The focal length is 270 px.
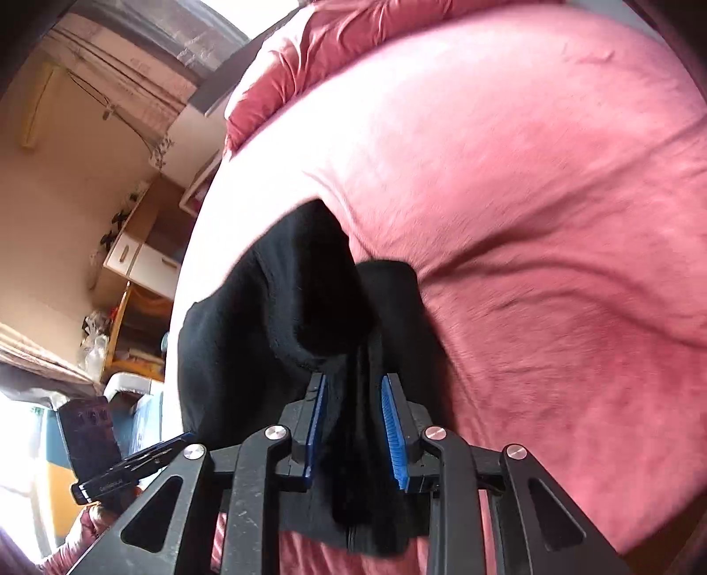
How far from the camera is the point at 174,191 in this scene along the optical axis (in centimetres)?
157.0

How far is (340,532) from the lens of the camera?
12.2 cm

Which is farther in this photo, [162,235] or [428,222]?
[162,235]

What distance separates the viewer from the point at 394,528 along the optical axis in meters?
0.112

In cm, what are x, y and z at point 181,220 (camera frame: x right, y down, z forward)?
(-131.4, -68.1, 173.5)

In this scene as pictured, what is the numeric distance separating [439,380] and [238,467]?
12.8cm

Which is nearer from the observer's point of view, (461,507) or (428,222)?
(461,507)

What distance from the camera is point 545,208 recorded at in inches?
5.76

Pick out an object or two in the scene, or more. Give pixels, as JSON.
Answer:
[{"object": "pants", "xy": [309, 301]}]

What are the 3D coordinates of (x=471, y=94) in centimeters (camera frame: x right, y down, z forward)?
(14.2, -25.1, 22.2)

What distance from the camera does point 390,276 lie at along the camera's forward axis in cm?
17.8

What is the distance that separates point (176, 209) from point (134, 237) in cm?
52.1

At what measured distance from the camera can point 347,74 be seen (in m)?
0.517

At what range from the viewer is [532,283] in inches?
5.63

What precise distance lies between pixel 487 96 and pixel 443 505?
35.1 centimetres

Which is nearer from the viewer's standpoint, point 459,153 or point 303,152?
point 459,153

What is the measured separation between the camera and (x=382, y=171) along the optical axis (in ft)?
0.820

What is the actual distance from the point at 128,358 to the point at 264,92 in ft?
4.690
